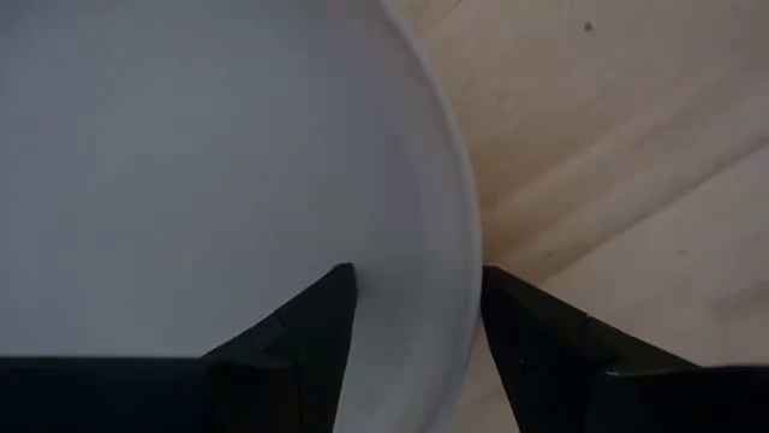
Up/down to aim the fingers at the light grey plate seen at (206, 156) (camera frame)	up
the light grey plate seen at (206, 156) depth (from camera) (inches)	3.9
